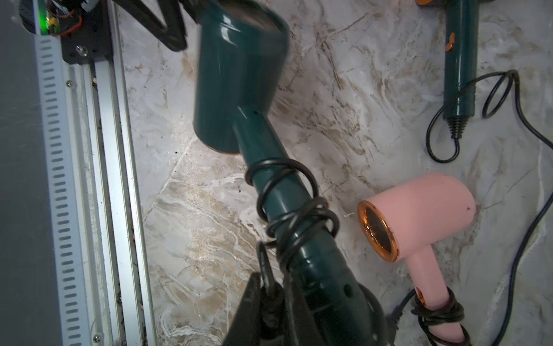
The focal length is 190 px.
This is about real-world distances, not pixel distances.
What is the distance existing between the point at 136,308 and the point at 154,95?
0.296 m

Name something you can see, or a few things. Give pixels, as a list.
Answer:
- black cord [297, 220]

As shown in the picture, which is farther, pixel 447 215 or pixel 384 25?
pixel 384 25

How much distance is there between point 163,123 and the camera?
0.979 ft

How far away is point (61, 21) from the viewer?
0.295 meters

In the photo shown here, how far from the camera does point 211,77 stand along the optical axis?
14.9 centimetres

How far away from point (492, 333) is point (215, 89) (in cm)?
47.5

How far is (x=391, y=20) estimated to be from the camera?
1.014 ft

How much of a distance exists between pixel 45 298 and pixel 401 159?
55.9 cm

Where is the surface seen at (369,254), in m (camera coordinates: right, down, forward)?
(0.143, 0.114, 0.287)

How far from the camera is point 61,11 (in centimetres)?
29.4

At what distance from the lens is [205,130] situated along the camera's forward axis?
17.8cm

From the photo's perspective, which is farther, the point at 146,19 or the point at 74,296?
the point at 74,296

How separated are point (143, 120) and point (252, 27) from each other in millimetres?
256

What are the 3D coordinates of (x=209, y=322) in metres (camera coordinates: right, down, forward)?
(-0.090, 0.203, 0.280)

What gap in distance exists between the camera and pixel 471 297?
0.284 metres

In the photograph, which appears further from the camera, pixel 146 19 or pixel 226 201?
pixel 226 201

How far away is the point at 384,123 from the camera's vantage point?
299mm
